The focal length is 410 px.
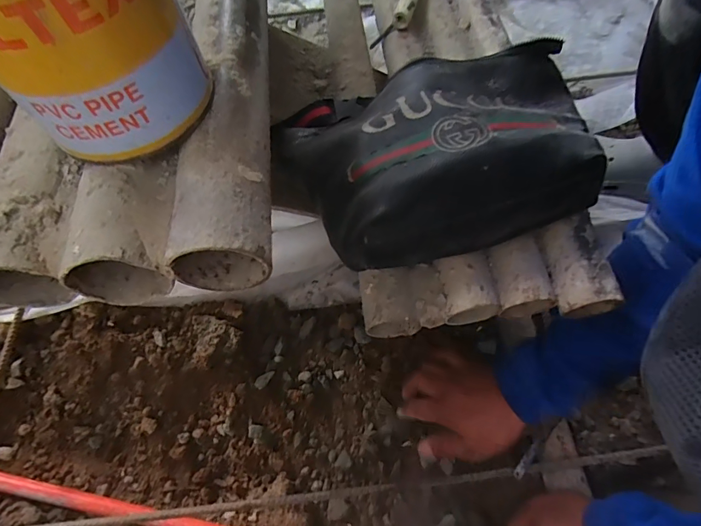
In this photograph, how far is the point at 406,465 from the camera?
0.528 meters

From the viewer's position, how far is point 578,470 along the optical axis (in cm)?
48.0

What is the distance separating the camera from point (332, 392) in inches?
22.76

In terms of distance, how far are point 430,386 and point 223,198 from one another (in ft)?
1.329

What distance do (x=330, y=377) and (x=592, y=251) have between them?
37.9 centimetres

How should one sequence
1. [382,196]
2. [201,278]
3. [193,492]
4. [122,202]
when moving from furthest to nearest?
1. [193,492]
2. [382,196]
3. [201,278]
4. [122,202]

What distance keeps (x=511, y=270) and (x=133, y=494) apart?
1.926 ft

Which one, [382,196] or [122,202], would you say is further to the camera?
[382,196]

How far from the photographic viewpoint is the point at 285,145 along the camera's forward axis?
0.375 metres

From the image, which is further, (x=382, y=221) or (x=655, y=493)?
(x=655, y=493)

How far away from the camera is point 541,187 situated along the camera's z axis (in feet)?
0.966

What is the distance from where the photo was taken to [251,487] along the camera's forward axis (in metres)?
0.571

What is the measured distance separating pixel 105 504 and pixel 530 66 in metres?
0.716

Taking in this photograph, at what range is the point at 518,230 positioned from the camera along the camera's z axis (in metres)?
0.329

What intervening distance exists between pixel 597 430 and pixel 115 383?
65.6 centimetres

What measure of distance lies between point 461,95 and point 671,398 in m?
0.249

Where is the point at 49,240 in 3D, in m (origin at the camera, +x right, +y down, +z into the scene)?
(-0.139, -0.010, 0.191)

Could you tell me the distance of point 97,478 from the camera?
1.912 feet

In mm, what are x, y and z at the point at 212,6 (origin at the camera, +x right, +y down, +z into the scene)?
(-83, -154, 247)

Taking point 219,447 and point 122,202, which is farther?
point 219,447

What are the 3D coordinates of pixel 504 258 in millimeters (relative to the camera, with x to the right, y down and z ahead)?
(131, -3, 349)

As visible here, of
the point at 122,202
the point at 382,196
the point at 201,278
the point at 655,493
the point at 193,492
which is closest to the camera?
the point at 122,202

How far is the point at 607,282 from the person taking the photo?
1.074 ft
